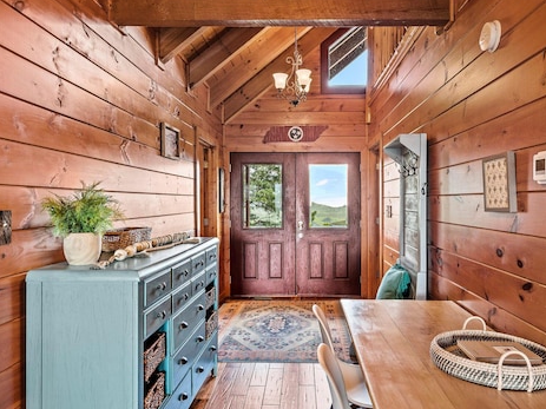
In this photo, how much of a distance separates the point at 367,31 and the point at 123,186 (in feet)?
13.2

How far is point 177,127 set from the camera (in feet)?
11.6

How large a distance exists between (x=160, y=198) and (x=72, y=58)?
1370 mm

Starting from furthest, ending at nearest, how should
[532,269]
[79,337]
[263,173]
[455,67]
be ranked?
1. [263,173]
2. [455,67]
3. [79,337]
4. [532,269]

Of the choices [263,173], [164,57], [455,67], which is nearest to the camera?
[455,67]

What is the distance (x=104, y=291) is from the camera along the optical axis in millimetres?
1668

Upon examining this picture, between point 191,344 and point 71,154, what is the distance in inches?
51.0

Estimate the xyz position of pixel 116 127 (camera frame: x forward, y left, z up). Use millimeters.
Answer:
(2387, 915, 451)

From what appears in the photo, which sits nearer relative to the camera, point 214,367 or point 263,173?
point 214,367

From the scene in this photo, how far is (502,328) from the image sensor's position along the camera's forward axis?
1560 millimetres

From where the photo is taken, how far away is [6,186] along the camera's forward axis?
152 cm

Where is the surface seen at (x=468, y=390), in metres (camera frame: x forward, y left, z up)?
(1.07, -0.54, -0.51)

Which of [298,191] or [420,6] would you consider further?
[298,191]

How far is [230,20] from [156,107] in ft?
3.50

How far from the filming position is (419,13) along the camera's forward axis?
6.97 ft

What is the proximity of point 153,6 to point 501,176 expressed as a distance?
6.63 ft

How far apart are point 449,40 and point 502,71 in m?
0.73

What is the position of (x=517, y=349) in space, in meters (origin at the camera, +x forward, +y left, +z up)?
(1.18, -0.75, -0.44)

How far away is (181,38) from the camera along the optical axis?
3016 millimetres

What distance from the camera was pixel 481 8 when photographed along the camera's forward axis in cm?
178

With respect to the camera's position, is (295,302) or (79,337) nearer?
(79,337)

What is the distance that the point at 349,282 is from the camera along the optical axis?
5.45m

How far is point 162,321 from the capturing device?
196 centimetres
